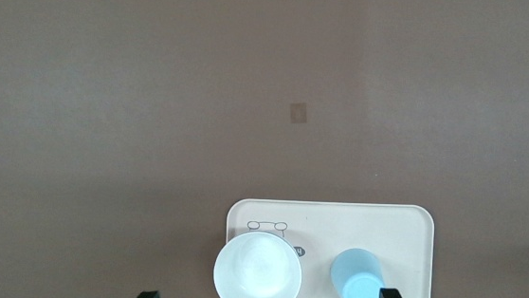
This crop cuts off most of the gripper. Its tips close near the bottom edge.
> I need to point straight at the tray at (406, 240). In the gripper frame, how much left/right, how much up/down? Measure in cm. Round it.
18 to the right, 9 down
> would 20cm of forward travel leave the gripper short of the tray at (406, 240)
yep
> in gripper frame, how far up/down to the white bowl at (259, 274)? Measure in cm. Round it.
14 down
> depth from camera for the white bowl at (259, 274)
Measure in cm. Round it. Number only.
53
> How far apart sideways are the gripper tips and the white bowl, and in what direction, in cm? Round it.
4 to the left
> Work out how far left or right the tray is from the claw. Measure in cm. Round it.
18 to the right
